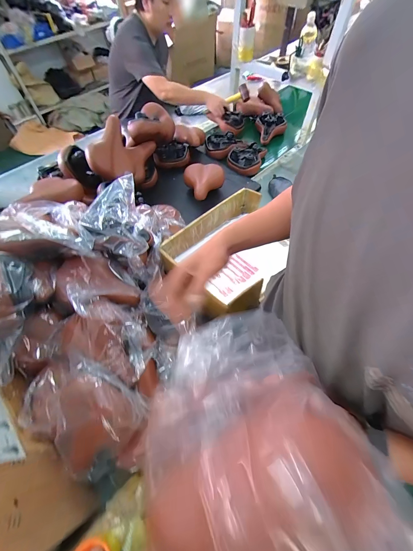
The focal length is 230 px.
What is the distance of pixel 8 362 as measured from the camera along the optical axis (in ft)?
1.833

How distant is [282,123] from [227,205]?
905mm

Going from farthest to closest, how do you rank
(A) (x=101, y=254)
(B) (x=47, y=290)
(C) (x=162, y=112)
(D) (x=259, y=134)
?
1. (D) (x=259, y=134)
2. (C) (x=162, y=112)
3. (A) (x=101, y=254)
4. (B) (x=47, y=290)

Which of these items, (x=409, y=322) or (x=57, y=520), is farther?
(x=57, y=520)

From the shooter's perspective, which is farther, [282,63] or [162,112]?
[282,63]

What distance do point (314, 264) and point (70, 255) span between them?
2.260 feet

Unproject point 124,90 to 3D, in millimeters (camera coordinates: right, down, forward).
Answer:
(-547, -1240, 1546)

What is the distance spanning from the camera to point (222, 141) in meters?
1.277

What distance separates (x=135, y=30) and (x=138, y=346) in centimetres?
173.3

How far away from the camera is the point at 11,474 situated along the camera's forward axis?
1.396 ft

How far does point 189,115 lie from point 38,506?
1975mm

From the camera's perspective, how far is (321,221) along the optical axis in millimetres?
254

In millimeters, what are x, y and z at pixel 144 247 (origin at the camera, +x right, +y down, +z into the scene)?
(-177, -81, 659)

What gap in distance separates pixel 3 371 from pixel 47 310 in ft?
0.597

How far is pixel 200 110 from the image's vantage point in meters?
1.598

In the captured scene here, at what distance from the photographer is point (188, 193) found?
113.4cm

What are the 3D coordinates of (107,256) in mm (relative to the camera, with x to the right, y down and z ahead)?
(-315, -60, 732)

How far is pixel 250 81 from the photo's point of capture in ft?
6.248

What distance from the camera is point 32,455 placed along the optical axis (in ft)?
1.655

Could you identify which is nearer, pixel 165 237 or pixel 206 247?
pixel 206 247

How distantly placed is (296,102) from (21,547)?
2.580 meters

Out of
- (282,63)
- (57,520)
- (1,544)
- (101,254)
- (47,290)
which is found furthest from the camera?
(282,63)

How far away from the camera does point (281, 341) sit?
1.116 ft
